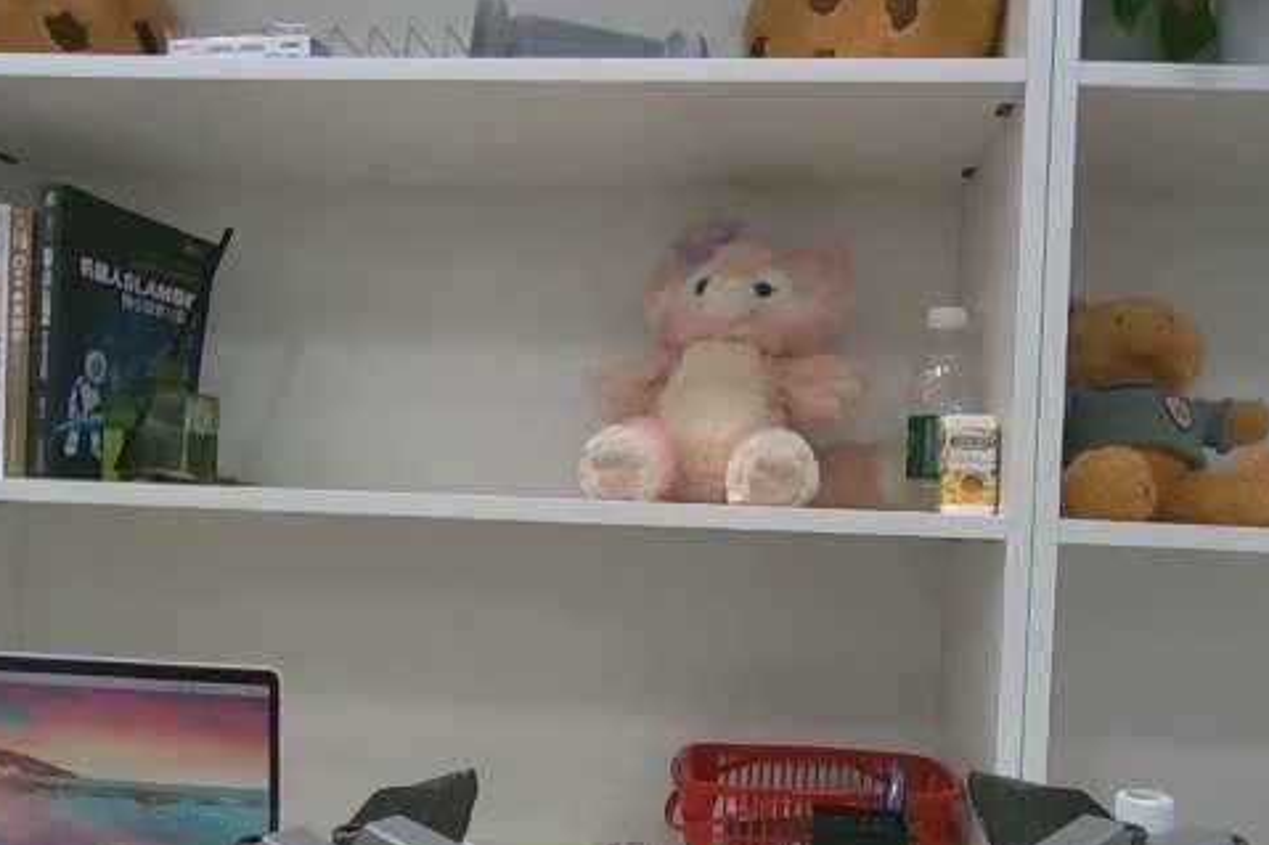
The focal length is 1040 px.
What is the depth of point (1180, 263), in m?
1.001
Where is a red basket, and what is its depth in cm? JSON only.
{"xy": [743, 803], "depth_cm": 85.8}
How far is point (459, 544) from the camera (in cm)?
105.4
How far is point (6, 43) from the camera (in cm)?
86.8
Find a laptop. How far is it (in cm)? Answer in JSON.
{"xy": [70, 798], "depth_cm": 74.1}
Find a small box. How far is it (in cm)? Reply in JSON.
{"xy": [965, 433], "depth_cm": 81.8}
